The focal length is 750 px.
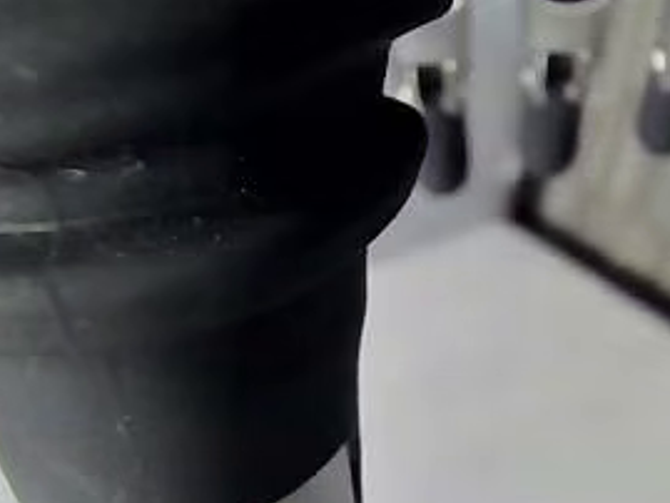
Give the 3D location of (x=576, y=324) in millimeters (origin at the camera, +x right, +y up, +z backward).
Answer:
(236, -74, -713)

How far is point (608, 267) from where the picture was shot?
782 mm

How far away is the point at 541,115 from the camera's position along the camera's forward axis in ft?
0.570

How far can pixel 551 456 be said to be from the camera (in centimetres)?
60.1

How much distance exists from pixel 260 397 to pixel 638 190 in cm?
87.5

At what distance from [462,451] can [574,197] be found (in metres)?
0.395

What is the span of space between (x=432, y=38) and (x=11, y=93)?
113 mm

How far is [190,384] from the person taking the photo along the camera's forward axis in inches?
2.65

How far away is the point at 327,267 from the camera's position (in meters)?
0.067

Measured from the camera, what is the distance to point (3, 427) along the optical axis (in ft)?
0.233

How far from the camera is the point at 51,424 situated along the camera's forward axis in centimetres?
6.9

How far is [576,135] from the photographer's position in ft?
0.594

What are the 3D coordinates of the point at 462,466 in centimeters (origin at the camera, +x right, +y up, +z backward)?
(10.3, -17.6, -60.7)

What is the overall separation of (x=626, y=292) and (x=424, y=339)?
0.728 feet

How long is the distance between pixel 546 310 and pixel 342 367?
2.258ft

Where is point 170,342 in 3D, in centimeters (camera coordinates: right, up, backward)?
(-1.3, -0.7, -6.4)

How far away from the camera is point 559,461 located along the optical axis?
59.8cm

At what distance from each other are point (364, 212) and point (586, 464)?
0.589 meters
